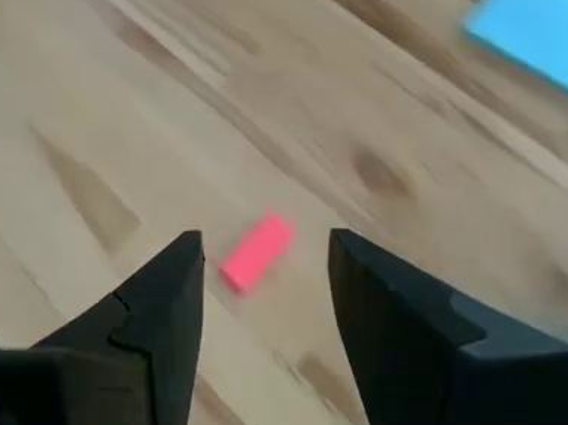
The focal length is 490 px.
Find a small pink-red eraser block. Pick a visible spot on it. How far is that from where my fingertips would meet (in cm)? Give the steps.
Where the fingertips would meet: pixel (273, 251), depth ~ 10.9 cm
Small pink-red eraser block: pixel (263, 246), depth ~ 27.9 cm
Ahead = object depth - fingertip depth = 27.9 - 10.9 = 17.0 cm
Right of the fingertips ~ 1.0 cm
Down from the fingertips ~ 2.6 cm
Total distance = sqrt(ahead**2 + right**2 + down**2) = sqrt(17.0**2 + 1.0**2 + 2.6**2) = 17.2 cm
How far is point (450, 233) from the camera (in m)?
0.254
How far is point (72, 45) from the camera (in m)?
0.345
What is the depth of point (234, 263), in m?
0.282
